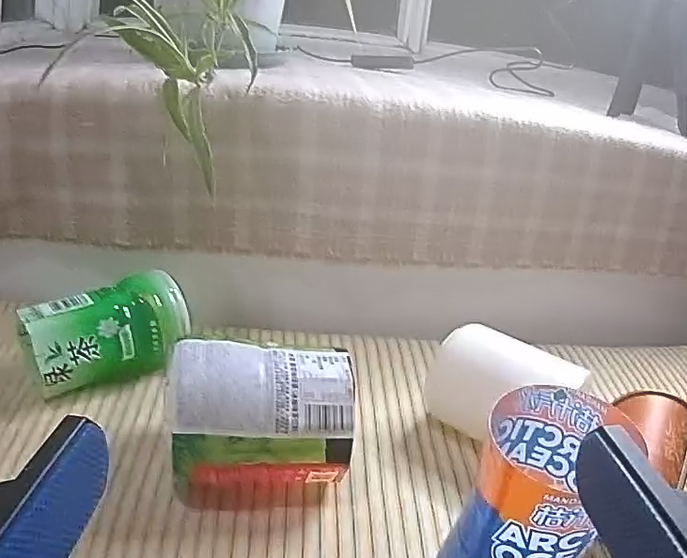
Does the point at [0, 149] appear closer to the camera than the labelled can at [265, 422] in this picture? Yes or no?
No
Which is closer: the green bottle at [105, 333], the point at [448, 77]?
The green bottle at [105, 333]
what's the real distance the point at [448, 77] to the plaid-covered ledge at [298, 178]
26.2cm
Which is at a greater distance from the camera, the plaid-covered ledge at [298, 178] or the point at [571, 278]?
The point at [571, 278]
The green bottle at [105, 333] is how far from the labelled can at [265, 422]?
14.6cm
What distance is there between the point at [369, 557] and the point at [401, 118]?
30.4cm
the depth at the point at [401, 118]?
42.3cm
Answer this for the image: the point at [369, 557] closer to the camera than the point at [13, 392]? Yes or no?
Yes
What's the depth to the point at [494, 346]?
35.9cm
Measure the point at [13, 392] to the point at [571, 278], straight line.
47.5cm
